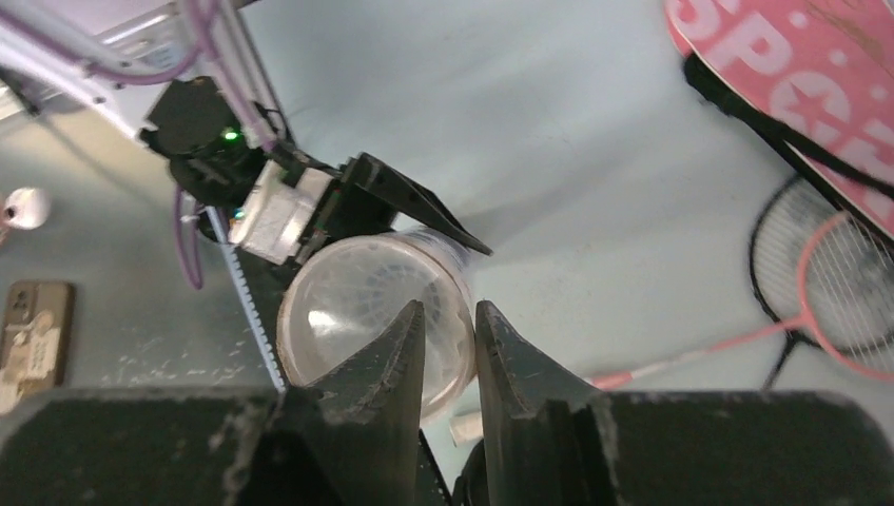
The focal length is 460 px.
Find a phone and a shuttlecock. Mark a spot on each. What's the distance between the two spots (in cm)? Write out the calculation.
Phone: pixel (35, 336), depth ≈ 54.2 cm
Shuttlecock: pixel (26, 210), depth ≈ 55.8 cm
Offset across the image ≈ 15.6 cm
Depth offset = 55.8 − 54.2 = 1.6 cm
Straight-line distance = √(offset across the image² + depth offset²) = √(15.6² + 1.6²) = 15.7 cm
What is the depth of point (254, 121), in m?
0.30
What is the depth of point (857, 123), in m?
0.54
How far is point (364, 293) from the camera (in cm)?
16.5
